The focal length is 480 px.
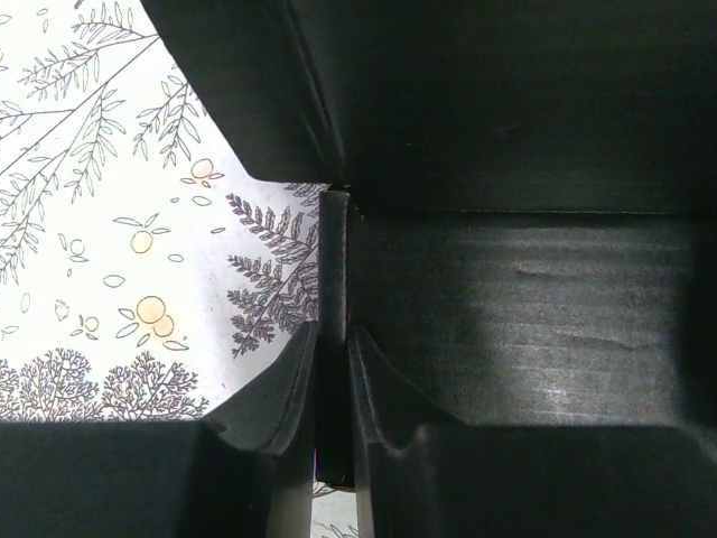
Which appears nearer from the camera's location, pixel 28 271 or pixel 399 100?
pixel 399 100

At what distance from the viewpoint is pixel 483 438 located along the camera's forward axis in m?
0.034

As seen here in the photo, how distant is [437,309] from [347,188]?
45mm

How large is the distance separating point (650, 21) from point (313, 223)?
0.346 feet

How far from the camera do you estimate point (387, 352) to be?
0.486ft

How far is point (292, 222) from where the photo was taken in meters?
0.158

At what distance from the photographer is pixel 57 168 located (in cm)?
17.3

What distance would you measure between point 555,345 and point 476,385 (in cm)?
2.5

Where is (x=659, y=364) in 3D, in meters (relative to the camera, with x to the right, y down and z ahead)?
(0.084, 0.027, 0.136)

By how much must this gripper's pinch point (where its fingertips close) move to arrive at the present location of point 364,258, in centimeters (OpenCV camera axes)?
(0.8, -2.4, 0.0)

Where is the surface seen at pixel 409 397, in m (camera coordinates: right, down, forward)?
(0.009, 0.024, 0.090)

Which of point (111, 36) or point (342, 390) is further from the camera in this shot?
point (111, 36)

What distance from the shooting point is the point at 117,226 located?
0.553 feet

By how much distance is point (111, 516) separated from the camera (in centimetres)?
2.9

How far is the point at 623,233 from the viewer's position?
0.448 ft

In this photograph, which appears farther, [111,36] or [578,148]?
[111,36]

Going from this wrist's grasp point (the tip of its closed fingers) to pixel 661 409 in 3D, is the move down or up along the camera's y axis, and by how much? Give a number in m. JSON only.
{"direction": "down", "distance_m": 0.019}

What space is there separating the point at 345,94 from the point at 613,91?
4.7 cm

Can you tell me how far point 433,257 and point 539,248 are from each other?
30mm

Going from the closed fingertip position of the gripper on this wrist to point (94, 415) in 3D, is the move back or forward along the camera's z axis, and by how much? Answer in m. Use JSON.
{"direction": "forward", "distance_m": 0.020}

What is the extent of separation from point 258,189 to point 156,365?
0.232 feet

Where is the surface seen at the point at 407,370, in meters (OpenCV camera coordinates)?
(0.015, 0.031, 0.147)

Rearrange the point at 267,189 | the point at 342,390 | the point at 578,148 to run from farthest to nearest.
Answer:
1. the point at 267,189
2. the point at 342,390
3. the point at 578,148

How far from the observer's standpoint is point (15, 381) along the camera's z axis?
175 mm

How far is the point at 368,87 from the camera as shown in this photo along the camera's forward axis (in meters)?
0.088

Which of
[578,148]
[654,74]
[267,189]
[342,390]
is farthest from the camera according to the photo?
[267,189]

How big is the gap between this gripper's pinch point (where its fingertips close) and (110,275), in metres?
0.086
